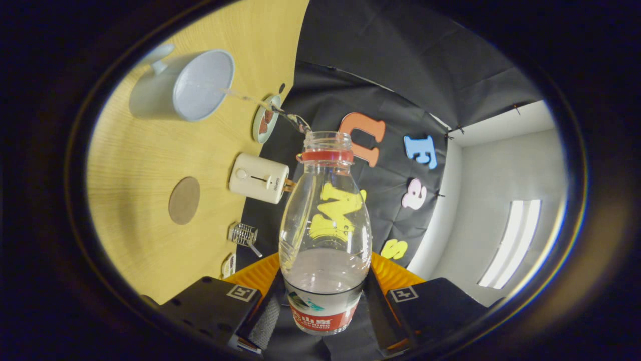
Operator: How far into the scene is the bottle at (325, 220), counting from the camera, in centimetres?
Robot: 8.7 cm
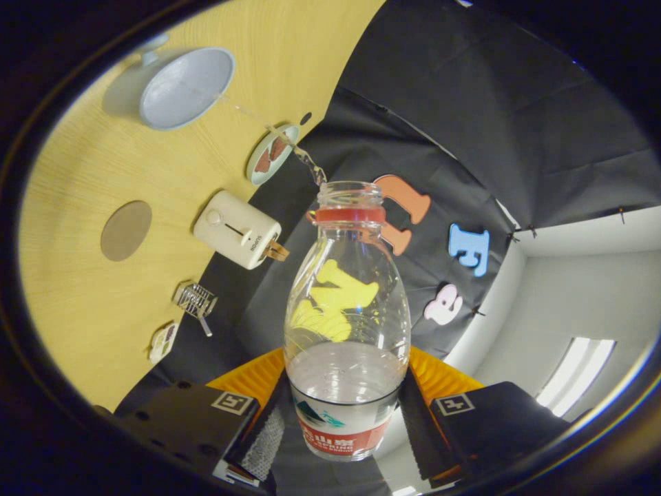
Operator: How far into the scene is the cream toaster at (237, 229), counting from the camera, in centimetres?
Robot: 43.7 cm
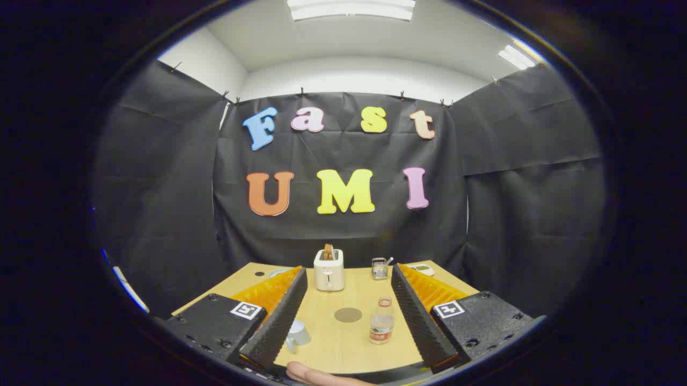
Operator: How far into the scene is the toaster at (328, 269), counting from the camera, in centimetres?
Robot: 66.6 cm
